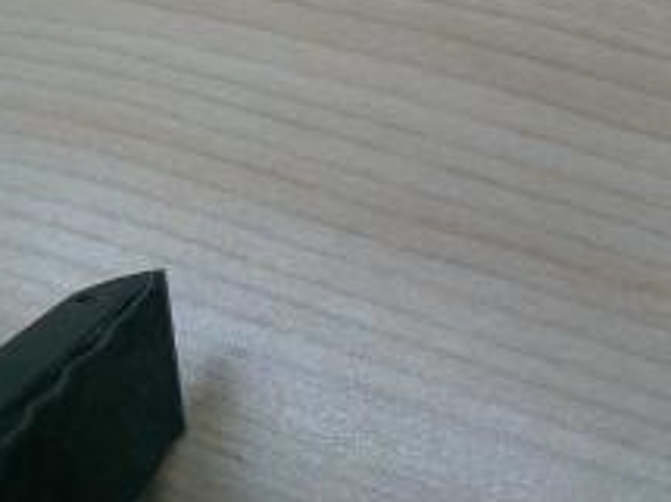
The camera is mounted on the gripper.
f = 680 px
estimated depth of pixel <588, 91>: 12 cm
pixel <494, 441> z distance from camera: 9 cm
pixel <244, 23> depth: 14 cm
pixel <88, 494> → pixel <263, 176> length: 6 cm
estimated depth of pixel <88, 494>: 7 cm
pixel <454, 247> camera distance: 11 cm
